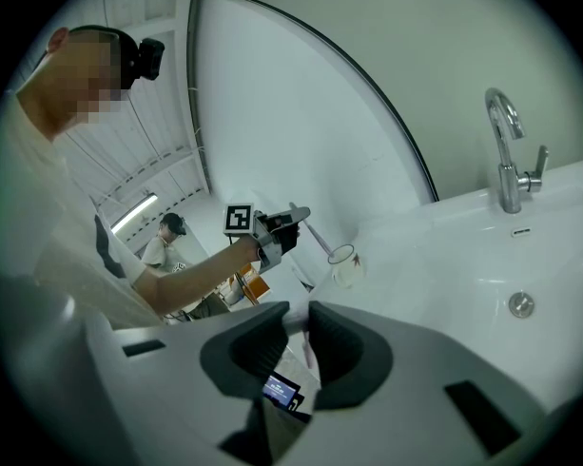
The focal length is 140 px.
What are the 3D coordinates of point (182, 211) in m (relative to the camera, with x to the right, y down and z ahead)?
(-2.999, -0.576, 3.388)

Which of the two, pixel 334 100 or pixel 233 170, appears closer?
pixel 334 100

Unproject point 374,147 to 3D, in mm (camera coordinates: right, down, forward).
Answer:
(251, -260, 361)

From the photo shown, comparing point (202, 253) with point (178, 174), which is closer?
point (178, 174)

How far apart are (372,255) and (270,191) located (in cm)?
85.9

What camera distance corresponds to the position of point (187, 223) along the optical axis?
3411 mm

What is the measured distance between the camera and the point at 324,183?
60.8 cm

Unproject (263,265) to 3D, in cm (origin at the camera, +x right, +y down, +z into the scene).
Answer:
(-6.0, 7.1, 30.5)

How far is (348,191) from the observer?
536mm

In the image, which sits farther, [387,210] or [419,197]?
[387,210]

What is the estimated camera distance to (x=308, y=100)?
407 mm

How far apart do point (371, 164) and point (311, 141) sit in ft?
0.86

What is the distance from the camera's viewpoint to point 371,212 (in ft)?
1.66

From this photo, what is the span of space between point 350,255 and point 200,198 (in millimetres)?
4259

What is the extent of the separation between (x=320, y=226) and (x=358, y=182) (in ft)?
1.26

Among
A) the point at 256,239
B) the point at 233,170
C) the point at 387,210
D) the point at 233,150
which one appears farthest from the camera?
the point at 233,170

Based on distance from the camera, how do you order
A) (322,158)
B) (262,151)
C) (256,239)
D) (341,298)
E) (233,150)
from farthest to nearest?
(233,150)
(262,151)
(322,158)
(341,298)
(256,239)

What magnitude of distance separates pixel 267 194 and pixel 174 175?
8.463 ft

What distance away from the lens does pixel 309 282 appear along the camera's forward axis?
1686 millimetres

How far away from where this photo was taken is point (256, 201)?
4.354ft

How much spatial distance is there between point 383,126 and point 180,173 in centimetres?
338.8

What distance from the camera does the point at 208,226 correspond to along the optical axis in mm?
3496

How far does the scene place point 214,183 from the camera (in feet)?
9.25
